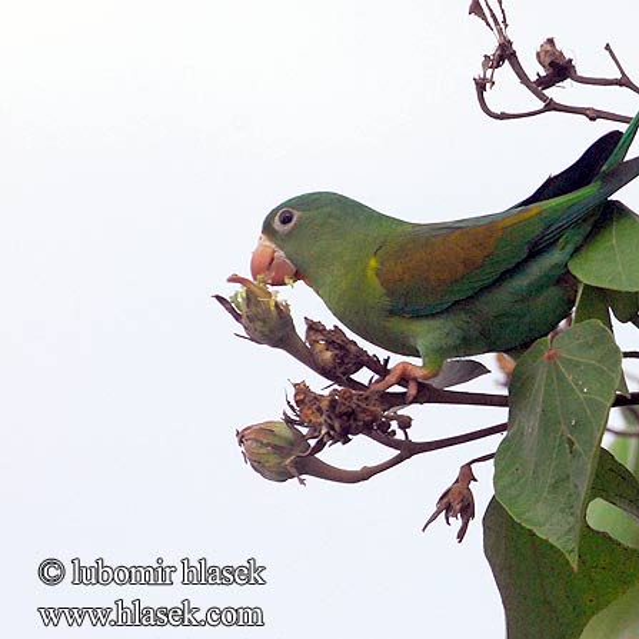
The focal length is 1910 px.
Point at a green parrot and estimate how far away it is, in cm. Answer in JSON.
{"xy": [448, 263], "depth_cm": 78.2}
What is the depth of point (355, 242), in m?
0.833
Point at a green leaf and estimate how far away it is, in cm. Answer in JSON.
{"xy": [558, 432], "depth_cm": 66.0}
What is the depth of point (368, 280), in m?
0.809
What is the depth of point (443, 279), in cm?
78.4
